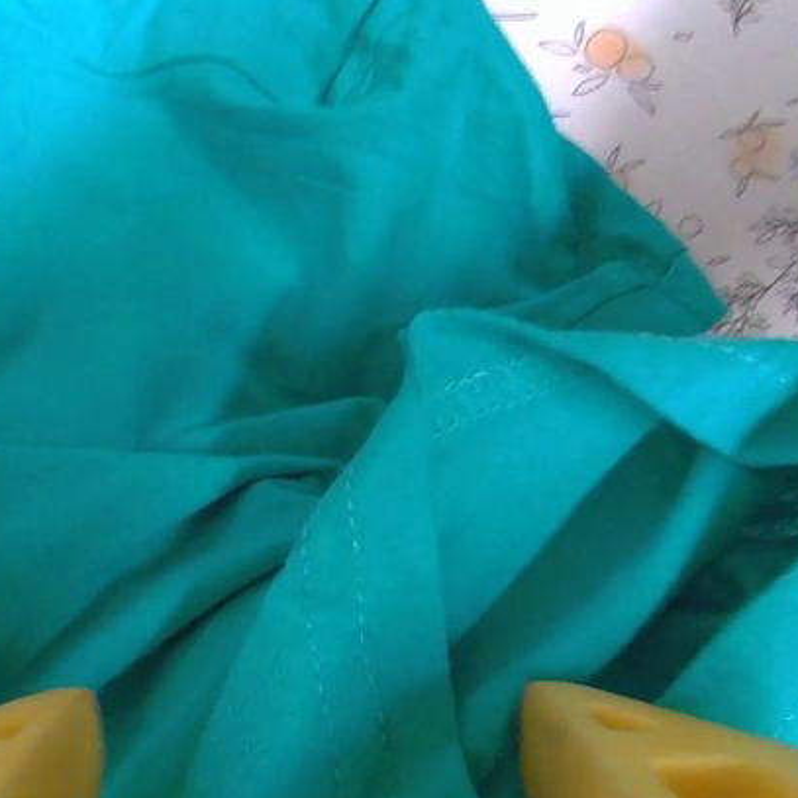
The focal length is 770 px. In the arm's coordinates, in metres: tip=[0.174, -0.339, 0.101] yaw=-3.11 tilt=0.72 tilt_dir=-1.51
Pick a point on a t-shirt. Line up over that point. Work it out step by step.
T-shirt: at (348, 616)
Spot straight below the gripper: (309, 719)
Error right in the picture ≈ 0.004 m
Error up in the picture ≈ 0.013 m
Picture right, in the arm's axes = (cos(yaw), sin(yaw)) = (cos(-3.11), sin(-3.11)) = (-1.000, -0.032)
Picture up, in the arm's axes = (-sin(yaw), cos(yaw)) = (0.032, -1.000)
Move = error right · picture right + error up · picture up = 0.004 · (-1.000, -0.032) + 0.013 · (0.032, -1.000) = (-0.004, -0.013) m
New position = tip + move = (0.174, -0.339) + (-0.004, -0.013) = (0.170, -0.352) m
Length of the move = √((-0.004)² + (-0.013)²) = 0.014 m
Already lined up (within 0.02 m)? 0.014 < 0.02, so yes
